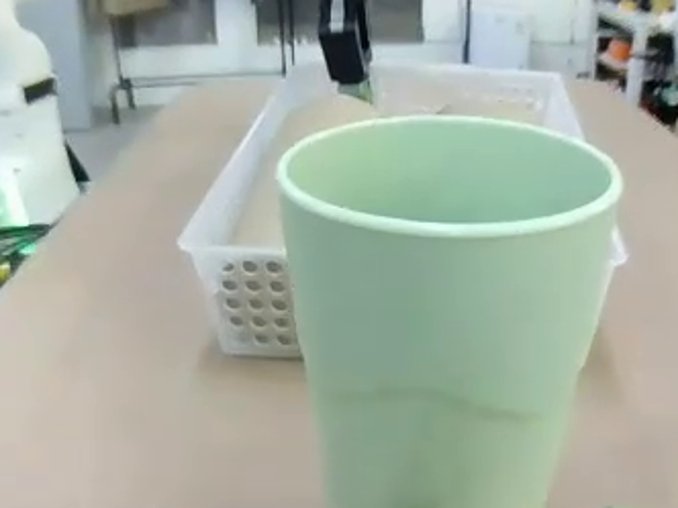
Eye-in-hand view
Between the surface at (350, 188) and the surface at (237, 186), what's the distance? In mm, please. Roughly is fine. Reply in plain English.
235 mm or so.
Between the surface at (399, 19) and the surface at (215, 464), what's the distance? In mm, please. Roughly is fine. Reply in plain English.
4071 mm or so.
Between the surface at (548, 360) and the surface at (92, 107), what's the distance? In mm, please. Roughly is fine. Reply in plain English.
4234 mm or so.
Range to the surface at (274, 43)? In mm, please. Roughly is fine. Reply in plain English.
The camera is 4203 mm from the surface at (274, 43).
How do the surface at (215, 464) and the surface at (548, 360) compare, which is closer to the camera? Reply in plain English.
The surface at (548, 360) is closer.
